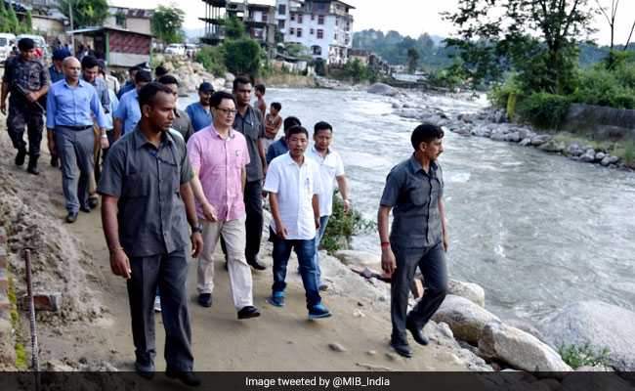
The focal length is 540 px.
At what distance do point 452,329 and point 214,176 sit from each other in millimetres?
3021

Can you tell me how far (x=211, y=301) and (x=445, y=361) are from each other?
2015 mm

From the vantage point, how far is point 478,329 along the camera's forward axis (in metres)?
5.49

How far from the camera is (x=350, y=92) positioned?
5781 centimetres

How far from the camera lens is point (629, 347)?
564cm

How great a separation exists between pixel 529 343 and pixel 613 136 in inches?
795

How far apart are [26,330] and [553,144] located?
74.0 feet

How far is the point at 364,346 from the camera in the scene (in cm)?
437

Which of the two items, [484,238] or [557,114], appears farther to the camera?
[557,114]

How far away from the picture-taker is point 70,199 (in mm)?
5859

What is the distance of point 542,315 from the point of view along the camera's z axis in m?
7.23

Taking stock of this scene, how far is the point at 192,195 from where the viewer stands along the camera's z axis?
3.45m

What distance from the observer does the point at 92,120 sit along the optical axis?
600 centimetres

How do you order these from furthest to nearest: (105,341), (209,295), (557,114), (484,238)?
(557,114)
(484,238)
(209,295)
(105,341)

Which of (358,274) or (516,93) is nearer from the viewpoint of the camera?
(358,274)

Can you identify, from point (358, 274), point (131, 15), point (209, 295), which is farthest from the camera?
point (131, 15)

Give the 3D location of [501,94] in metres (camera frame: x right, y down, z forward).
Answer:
(10.50, -5.76, 30.83)

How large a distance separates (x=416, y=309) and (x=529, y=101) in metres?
24.8

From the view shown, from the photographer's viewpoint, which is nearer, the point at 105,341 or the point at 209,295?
the point at 105,341

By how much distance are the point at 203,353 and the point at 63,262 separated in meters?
1.56

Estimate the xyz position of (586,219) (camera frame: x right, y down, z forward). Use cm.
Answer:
(609, 54, 1223)

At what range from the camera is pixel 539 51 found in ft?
93.0

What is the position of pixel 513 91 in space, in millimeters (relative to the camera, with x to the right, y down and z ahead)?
(10640, -5652, 29375)
